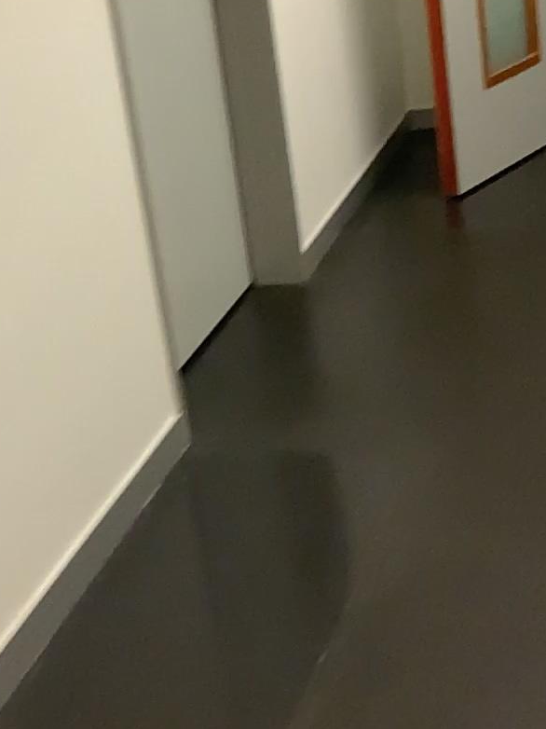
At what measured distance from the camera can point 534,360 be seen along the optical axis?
11.7 ft

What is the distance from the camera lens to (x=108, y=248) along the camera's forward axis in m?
3.05

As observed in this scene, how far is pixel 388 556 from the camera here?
2.79m

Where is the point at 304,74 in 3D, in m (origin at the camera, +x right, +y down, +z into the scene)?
(0.09, -0.86, 4.38)

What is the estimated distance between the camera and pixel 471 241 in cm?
441

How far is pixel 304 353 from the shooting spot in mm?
3802

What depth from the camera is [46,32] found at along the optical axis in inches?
107

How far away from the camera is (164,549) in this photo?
2.90 metres

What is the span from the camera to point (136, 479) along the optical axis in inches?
124

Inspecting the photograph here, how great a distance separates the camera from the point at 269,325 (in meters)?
4.01

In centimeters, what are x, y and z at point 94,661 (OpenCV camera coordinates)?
(-31, 50, 257)
